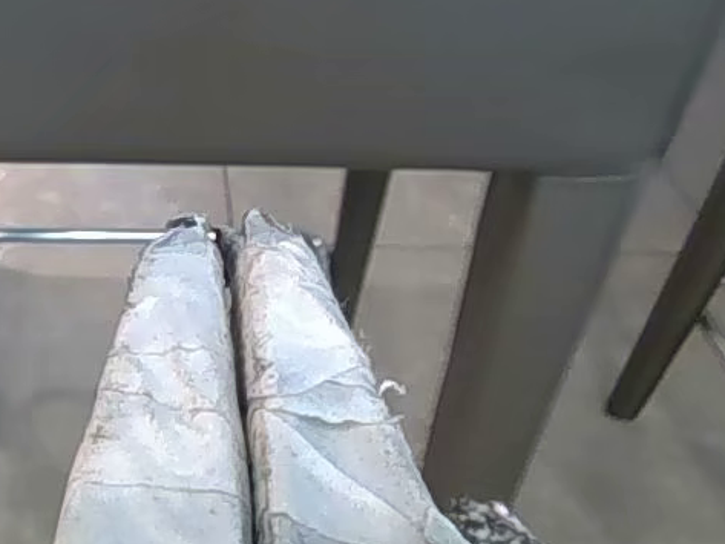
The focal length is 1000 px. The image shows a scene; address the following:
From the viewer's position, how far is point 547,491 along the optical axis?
3.213 feet

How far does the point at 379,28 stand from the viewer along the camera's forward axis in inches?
13.69

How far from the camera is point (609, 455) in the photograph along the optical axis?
1026 millimetres

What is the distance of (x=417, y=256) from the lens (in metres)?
1.220

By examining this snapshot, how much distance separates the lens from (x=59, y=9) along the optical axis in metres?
0.319

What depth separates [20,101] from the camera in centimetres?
33.9

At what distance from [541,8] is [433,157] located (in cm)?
6.5

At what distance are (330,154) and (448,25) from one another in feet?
0.205

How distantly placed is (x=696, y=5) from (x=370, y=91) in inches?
4.28

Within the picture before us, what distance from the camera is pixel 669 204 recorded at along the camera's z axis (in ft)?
4.563

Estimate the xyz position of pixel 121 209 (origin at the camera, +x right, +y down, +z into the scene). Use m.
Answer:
(-0.297, -0.079, 1.198)

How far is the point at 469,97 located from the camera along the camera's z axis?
373 mm

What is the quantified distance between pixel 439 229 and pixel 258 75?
923 mm

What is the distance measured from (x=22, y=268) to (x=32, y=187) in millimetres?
163

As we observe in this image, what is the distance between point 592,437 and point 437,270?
270mm

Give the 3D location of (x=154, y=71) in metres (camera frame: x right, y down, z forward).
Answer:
(-0.073, -0.070, 0.341)

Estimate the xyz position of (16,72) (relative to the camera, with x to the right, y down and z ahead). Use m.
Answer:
(-0.120, -0.070, 0.331)

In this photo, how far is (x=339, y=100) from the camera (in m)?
0.364
